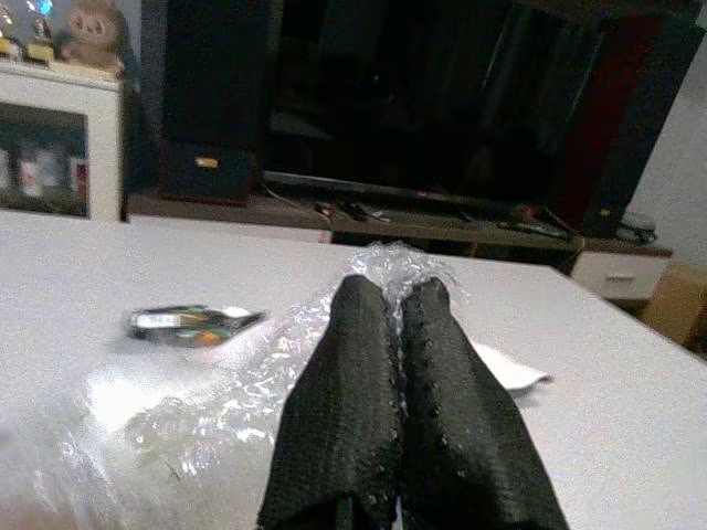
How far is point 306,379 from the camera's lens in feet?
0.223

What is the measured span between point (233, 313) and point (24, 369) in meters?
0.176

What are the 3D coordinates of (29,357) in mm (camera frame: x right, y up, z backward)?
(-264, -80, -364)

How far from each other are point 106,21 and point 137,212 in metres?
0.504

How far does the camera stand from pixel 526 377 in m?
0.435

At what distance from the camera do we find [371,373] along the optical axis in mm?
64

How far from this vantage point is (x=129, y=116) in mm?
1172

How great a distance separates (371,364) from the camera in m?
0.066

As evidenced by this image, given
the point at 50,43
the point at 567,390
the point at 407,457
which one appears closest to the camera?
the point at 407,457

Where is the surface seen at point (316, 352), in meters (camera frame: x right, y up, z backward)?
(-0.006, -0.015, -0.073)

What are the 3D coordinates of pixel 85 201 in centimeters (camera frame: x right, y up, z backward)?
(-66.0, 14.5, -110.4)

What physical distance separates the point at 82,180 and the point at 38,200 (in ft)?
0.356

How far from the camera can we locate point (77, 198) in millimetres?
1096

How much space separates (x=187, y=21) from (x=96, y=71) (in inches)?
9.69

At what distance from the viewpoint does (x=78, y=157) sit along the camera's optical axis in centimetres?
106.9

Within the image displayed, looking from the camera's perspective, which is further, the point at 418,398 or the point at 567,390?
the point at 567,390

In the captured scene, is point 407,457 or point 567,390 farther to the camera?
point 567,390

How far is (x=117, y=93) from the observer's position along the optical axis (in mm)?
990

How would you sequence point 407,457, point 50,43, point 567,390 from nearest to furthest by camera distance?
point 407,457 → point 567,390 → point 50,43

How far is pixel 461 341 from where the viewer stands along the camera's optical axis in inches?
2.95

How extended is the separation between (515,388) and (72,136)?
3.597 ft

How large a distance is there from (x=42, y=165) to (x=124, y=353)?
0.900 meters
